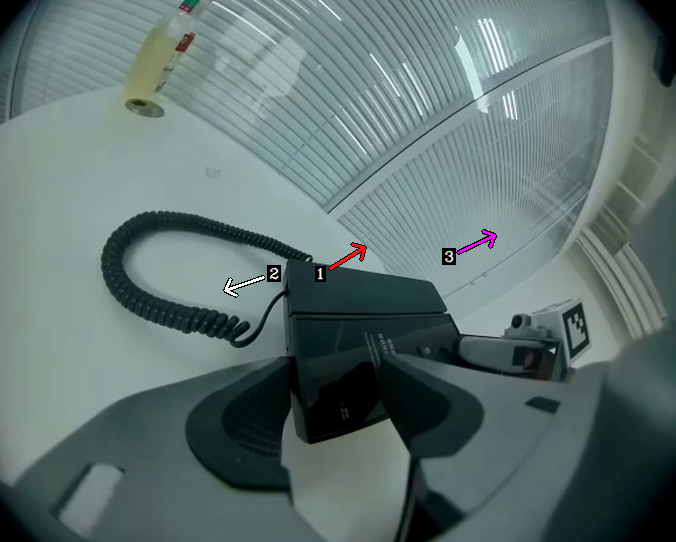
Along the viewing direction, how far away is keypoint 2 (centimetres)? Roughly 12.9 centimetres.
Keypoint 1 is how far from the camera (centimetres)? Roughly 54.6 centimetres.
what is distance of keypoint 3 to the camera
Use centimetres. Roughly 72.6 centimetres.
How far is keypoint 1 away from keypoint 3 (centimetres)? Roughly 74.5 centimetres.
